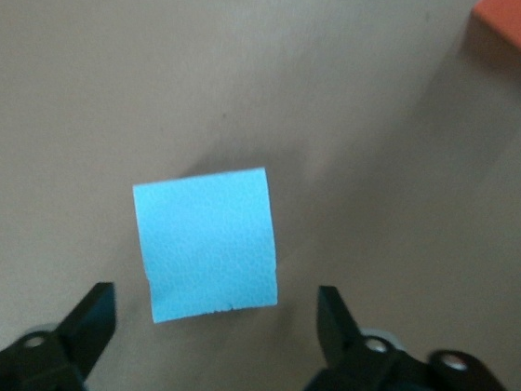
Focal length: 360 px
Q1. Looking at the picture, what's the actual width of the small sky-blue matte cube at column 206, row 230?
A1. I'd put it at 0.060 meters.

